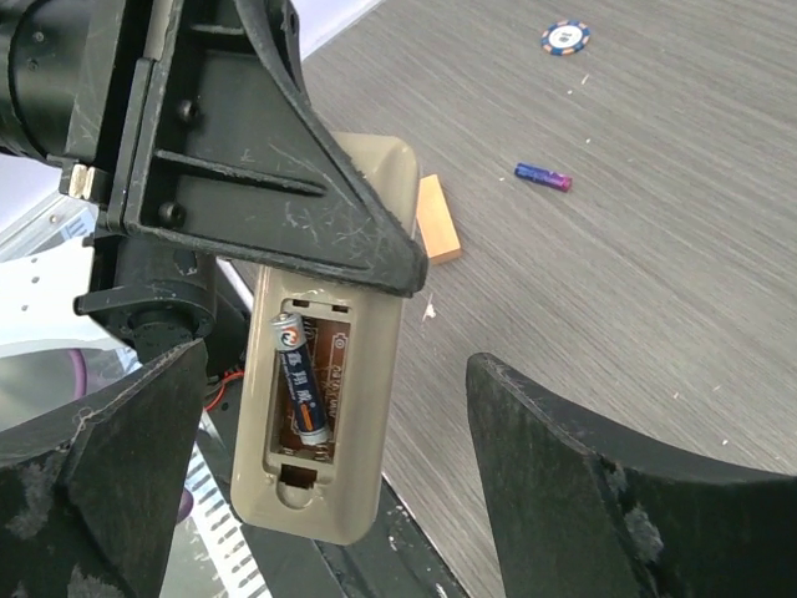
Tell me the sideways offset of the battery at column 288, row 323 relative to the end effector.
Left: 0.6in.
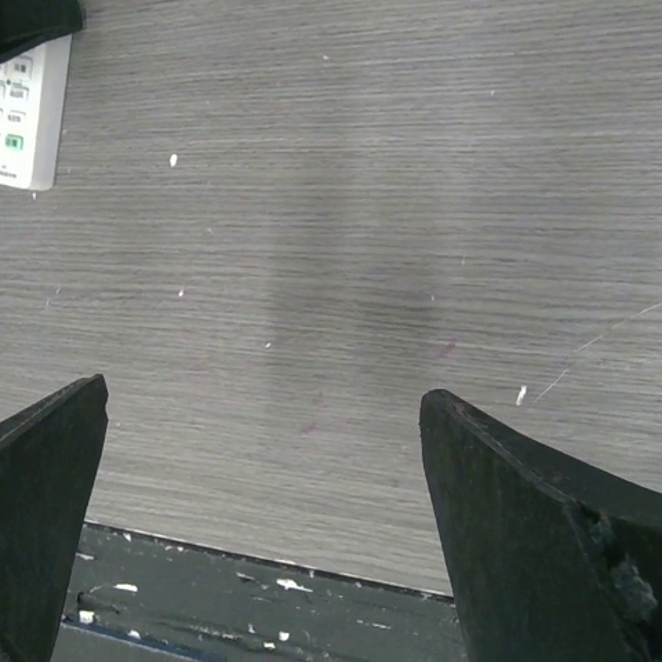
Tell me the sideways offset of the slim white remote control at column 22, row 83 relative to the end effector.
Left: 4.5in.
